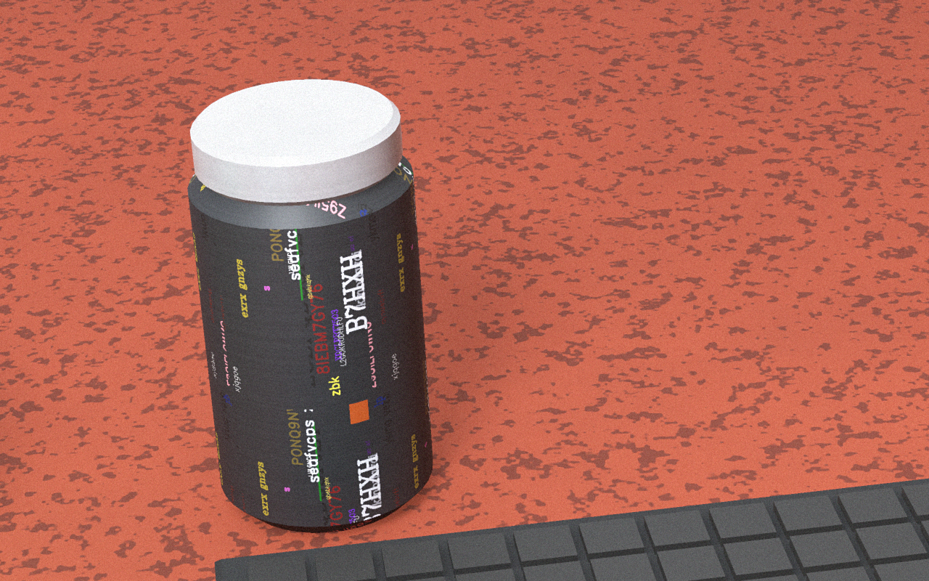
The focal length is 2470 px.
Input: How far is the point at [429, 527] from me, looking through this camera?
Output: about 741 mm
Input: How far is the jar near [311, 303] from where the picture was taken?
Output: about 700 mm
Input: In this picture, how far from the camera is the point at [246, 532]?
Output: about 744 mm
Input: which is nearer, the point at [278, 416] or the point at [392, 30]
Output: the point at [278, 416]
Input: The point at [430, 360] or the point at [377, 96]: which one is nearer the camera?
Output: the point at [377, 96]
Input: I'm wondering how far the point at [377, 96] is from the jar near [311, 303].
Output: about 66 mm
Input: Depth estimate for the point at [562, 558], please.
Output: about 693 mm
